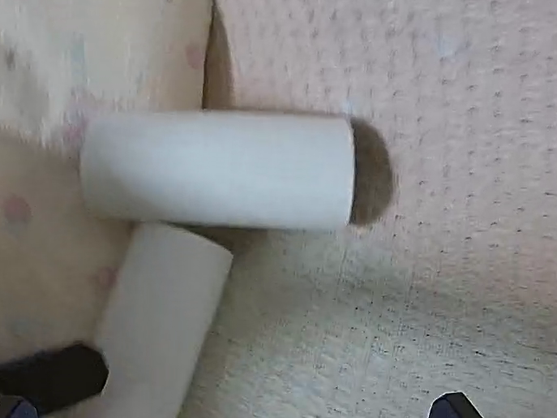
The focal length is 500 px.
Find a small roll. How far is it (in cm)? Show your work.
Location: (203, 166)
Opposite edges: (81, 161), (354, 174)
Apparent size = √((354 - 81)² + (174 - 161)²) = 273 px
True size ≈ 9.6 cm
Depth = focal length × true size / apparent size = 500 × 9.6 / 273 = 17.6 cm
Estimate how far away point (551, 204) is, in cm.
15.1
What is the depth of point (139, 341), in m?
0.18
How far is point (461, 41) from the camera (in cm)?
14.9
